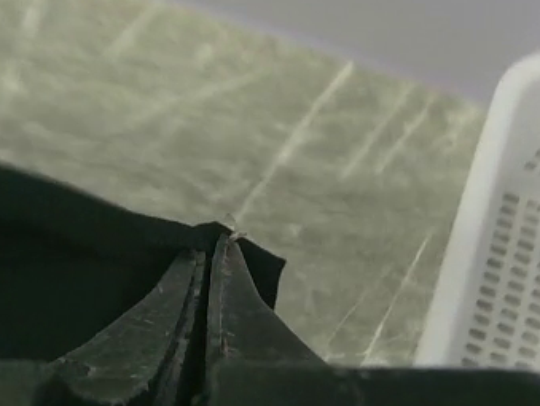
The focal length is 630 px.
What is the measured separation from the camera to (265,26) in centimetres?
45.8

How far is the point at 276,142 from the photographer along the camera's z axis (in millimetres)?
437

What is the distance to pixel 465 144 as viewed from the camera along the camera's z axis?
44.5 centimetres

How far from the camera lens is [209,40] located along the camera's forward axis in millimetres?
457

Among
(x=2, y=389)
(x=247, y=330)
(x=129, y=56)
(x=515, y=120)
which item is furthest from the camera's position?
(x=129, y=56)

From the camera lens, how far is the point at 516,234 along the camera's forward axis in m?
0.427

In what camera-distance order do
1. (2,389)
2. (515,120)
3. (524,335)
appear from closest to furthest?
(2,389) < (515,120) < (524,335)

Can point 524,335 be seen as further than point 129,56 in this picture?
No

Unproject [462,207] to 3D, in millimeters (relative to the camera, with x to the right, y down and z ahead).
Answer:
(97, 2, 322)

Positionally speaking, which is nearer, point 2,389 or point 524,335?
point 2,389

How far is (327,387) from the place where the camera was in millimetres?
34

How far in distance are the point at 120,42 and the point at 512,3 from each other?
0.266m

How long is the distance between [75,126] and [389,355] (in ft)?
0.855

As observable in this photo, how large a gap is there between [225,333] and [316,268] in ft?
1.070

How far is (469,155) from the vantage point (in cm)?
44.3

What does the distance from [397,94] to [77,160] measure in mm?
231

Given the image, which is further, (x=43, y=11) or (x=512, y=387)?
(x=43, y=11)

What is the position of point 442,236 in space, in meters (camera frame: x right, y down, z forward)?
(0.114, 0.022, 0.425)

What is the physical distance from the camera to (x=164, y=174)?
42.6 cm

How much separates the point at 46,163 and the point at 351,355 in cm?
24.0

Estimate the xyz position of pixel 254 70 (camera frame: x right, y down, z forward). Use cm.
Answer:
(-1.2, -9.6, 45.2)

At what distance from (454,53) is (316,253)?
0.525 ft

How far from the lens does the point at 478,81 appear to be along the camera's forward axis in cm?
43.4
